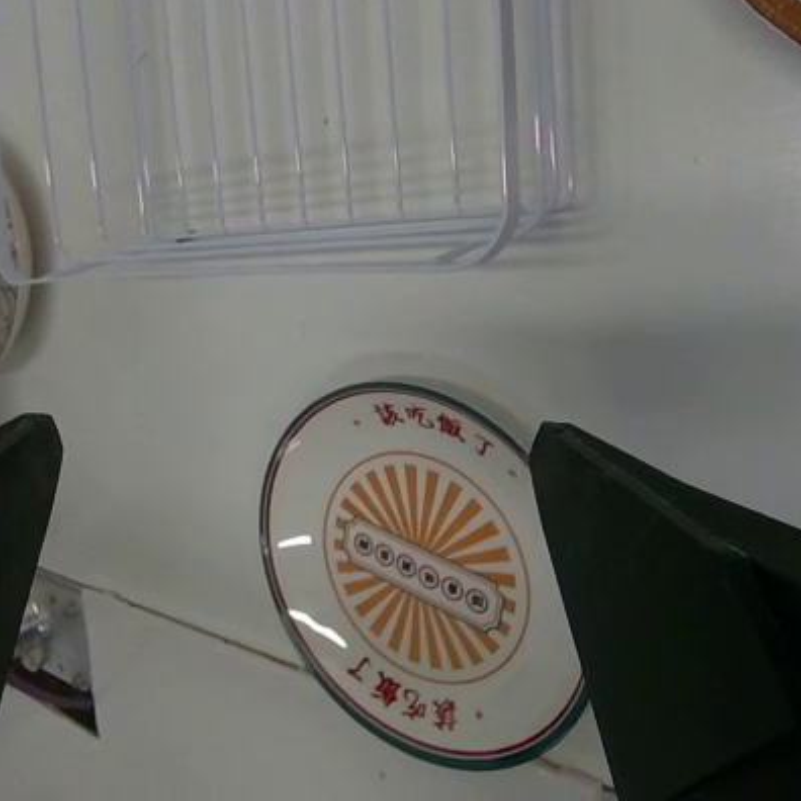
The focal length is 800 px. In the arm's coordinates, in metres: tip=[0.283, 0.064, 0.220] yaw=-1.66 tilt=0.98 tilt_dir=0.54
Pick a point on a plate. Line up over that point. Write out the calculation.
Plate: at (413, 583)
Where the gripper would land: (667, 326)
Error right in the image ≈ -0.121 m
Error up in the image ≈ -0.145 m
Image right, in the arm's axes = (cos(yaw), sin(yaw)) = (cos(-1.66), sin(-1.66)) = (-0.089, -0.996)
Image up, in the arm's axes = (-sin(yaw), cos(yaw)) = (0.996, -0.089)
Move = error right · image right + error up · image up = -0.121 · (-0.089, -0.996) + (-0.145) · (0.996, -0.089) = (-0.134, 0.133) m
New position = tip + move = (0.283, 0.064) + (-0.134, 0.133) = (0.149, 0.197) m
Distance to move = √((-0.134)² + 0.133²) = 0.189 m
Lined up before moving (within 0.02 m)? 0.189 ≥ 0.02, so no
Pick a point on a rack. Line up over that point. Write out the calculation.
Rack: at (270, 47)
Where the gripper would land: (667, 326)
Error right in the image ≈ -0.213 m
Error up in the image ≈ 0.141 m
Image right, in the arm's axes = (cos(yaw), sin(yaw)) = (cos(-1.66), sin(-1.66)) = (-0.089, -0.996)
Image up, in the arm's axes = (-sin(yaw), cos(yaw)) = (0.996, -0.089)
Move = error right · image right + error up · image up = -0.213 · (-0.089, -0.996) + 0.141 · (0.996, -0.089) = (0.159, 0.200) m
New position = tip + move = (0.283, 0.064) + (0.159, 0.200) = (0.442, 0.264) m
Distance to move = √(0.159² + 0.200²) = 0.256 m
Lined up before moving (within 0.02 m)? 0.256 ≥ 0.02, so no
